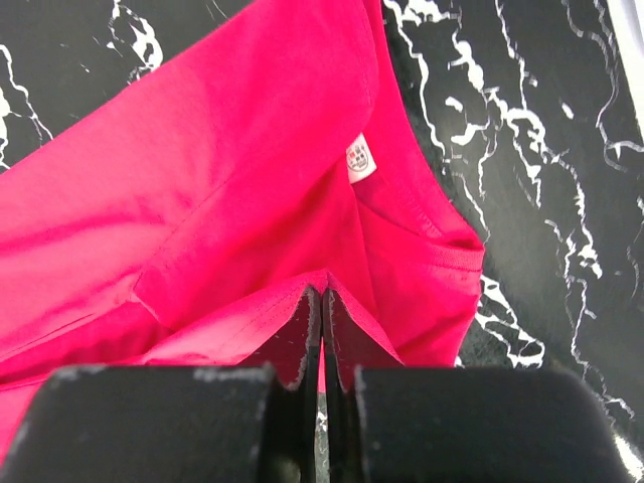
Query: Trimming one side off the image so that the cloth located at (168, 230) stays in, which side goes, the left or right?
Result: right
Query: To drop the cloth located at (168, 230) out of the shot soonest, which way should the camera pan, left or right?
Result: right
